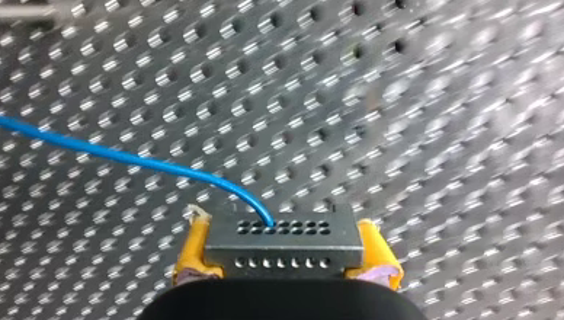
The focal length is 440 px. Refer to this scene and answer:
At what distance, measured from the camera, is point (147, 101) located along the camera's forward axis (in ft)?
0.803

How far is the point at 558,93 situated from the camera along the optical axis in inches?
8.20

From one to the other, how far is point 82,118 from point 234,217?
0.565 feet

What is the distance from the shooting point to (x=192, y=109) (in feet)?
0.791

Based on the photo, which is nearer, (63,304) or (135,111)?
(135,111)

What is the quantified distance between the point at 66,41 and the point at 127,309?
17.5 centimetres

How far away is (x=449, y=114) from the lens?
22.0 centimetres

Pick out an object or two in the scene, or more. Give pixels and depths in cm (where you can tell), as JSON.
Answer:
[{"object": "perforated metal desk", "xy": [441, 92], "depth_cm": 21.7}, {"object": "small grey metal connector block", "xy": [284, 233], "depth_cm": 11.7}, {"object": "thin blue cable", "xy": [114, 153]}]

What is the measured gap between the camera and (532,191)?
0.738ft

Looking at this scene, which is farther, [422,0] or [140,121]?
[140,121]

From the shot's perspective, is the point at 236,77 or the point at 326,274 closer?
the point at 326,274

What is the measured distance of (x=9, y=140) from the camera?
0.267 m

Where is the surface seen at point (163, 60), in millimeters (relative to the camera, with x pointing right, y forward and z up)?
(-63, 235, 53)

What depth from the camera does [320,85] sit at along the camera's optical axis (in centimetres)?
22.5

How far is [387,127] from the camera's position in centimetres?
22.7

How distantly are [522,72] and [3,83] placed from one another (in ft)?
0.915

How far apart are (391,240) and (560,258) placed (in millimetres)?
87

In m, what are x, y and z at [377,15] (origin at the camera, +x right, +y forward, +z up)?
(0.045, 0.210, 0.069)
